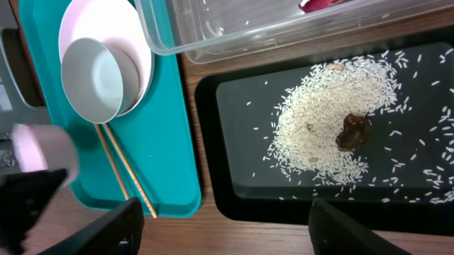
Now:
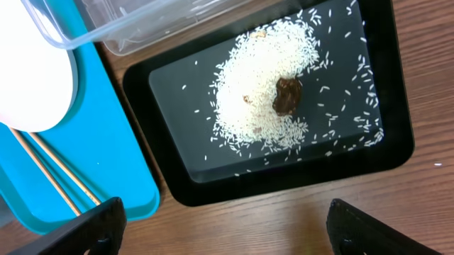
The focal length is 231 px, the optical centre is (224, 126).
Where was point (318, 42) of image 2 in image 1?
[399, 85]
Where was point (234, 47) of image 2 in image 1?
[308, 75]
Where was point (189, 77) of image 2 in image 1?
[256, 95]
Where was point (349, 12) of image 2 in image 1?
[442, 60]
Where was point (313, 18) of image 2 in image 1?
[398, 61]
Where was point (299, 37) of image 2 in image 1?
[378, 77]
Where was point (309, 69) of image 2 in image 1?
[383, 110]
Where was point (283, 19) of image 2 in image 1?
[365, 56]
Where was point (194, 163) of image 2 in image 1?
[240, 177]
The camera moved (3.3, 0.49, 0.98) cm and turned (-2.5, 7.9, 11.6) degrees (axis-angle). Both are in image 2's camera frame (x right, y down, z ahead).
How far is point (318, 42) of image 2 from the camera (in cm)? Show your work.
Same point in image 1: (399, 85)
Lens distortion: small
Without the rotation = (399, 85) rotated by (2.5, -7.9, -11.6) degrees = (344, 50)
Parallax in x = 344 - 318 = 26 px
Pixels from centre = 344 - 224 = 120 px
Depth = (focal length * move right - pixels from centre * move ahead) / parallax = (231 * 3.3 - 120 * 0.98) / 26 = (762.3 - 117.6) / 26 = 644.7 / 26 = 24.8 cm
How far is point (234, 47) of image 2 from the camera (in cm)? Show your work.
Same point in image 1: (308, 75)
Lens distortion: small
Without the rotation = (308, 75) rotated by (2.5, -7.9, -11.6) degrees = (262, 54)
Parallax in x = 262 - 234 = 28 px
Pixels from centre = 262 - 224 = 38 px
Depth = (focal length * move right - pixels from centre * move ahead) / parallax = (231 * 3.3 - 38 * 0.98) / 28 = (762.3 - 37.24) / 28 = 725.06 / 28 = 25.9 cm
